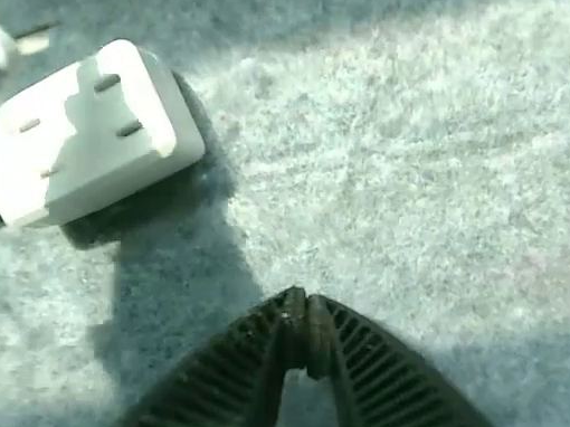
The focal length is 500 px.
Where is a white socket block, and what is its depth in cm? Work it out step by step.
Position in the image: (85, 141)
Opposite edges: (46, 78), (109, 205)
Apparent size = sqrt((109 - 46)^2 + (205 - 78)^2) = 142 px
True size ≈ 3.4 cm
Depth = focal length * true size / apparent size = 500 * 3.4 / 142 = 12.0 cm
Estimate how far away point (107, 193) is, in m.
0.128
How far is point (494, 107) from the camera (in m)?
0.134
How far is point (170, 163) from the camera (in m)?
0.126
